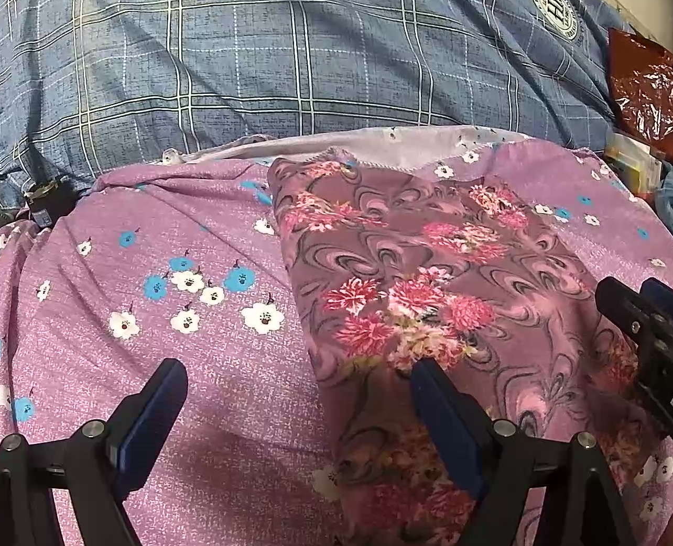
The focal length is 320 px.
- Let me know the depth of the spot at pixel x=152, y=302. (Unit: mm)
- Around 181mm
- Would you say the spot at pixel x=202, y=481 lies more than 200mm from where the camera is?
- No
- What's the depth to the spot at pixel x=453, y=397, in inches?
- Around 3.4in
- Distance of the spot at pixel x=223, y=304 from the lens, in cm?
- Around 18.5cm
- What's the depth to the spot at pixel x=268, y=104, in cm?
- Around 32.8cm
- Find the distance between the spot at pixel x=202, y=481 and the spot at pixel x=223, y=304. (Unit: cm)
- Around 10.5cm
